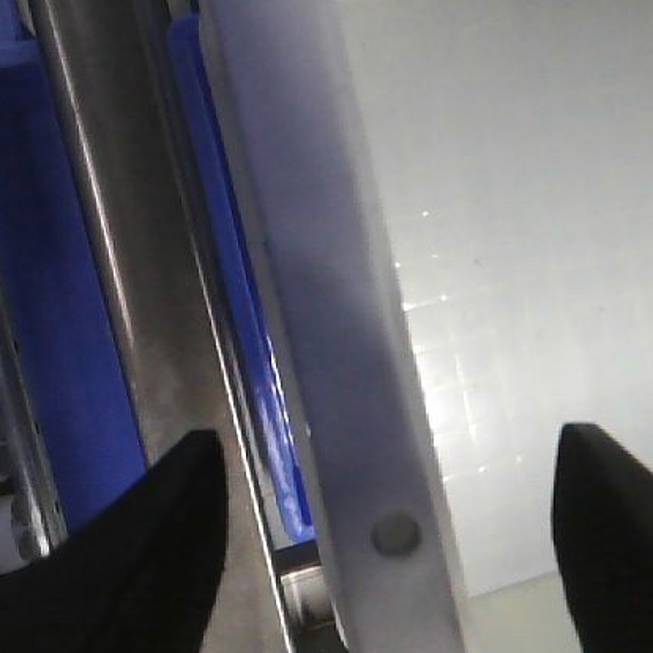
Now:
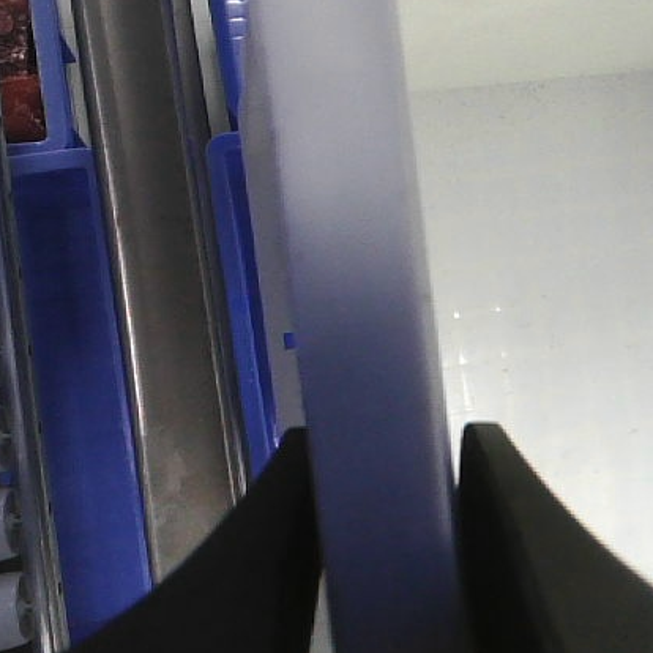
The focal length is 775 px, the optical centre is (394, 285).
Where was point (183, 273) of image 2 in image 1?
[155, 170]
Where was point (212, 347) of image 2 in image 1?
[194, 250]
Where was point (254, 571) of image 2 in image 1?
on the gripper
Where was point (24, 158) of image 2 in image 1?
out of view
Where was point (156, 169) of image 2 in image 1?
[112, 52]
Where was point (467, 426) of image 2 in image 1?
moved
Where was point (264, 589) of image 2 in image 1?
on the gripper
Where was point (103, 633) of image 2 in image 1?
on the gripper
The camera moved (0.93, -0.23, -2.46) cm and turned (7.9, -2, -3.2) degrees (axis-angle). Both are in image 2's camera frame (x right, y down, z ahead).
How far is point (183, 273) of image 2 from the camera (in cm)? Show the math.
Match in image 1: (155, 170)
Lens distortion: small
With the camera's turn undone = (155, 170) rotated by (-7.9, 2, 3.2) degrees = (191, 266)
Shift in x = 191 − 183 = 8 px, too small to triangulate
Depth by eye ≈ 32.4 cm
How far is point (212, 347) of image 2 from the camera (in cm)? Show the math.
Match in image 1: (194, 250)
Lens distortion: small
With the camera's turn undone = (194, 250) rotated by (-7.9, 2, 3.2) degrees = (221, 347)
Shift in x = 221 − 212 = 9 px, too small to triangulate
Depth by eye ≈ 32.1 cm
